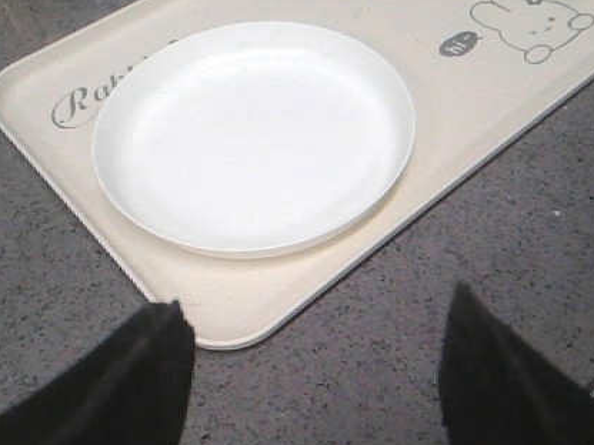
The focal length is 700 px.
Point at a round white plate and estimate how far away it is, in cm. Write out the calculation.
Location: (253, 137)
Edges: (94, 139), (413, 139)
Size in pixels = 413 - 94 = 319 px
Physical size ≈ 18.1 cm
Distance from the camera = focal length * physical size / size in pixels = 700 * 18.1 / 319 = 39.7 cm
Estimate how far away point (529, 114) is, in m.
0.41
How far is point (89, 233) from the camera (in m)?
0.38
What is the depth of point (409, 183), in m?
0.39
